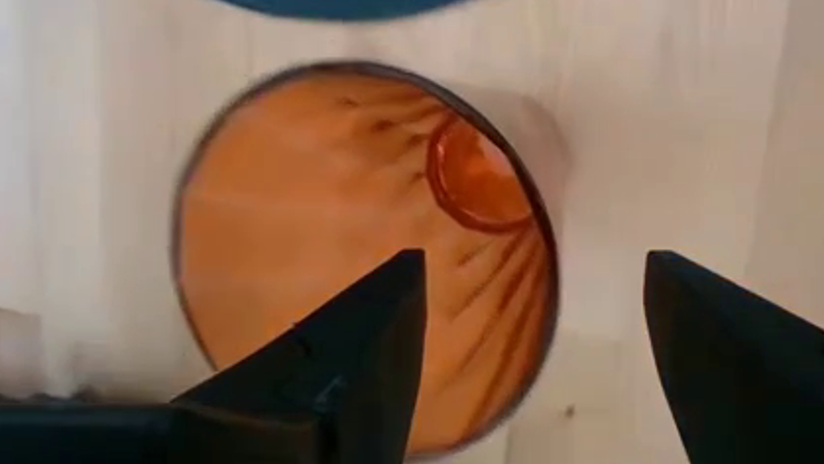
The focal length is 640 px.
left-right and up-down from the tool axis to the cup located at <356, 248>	left by 6.0 centimetres and down by 8.9 centimetres
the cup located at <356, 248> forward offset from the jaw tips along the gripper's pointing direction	18.2 centimetres
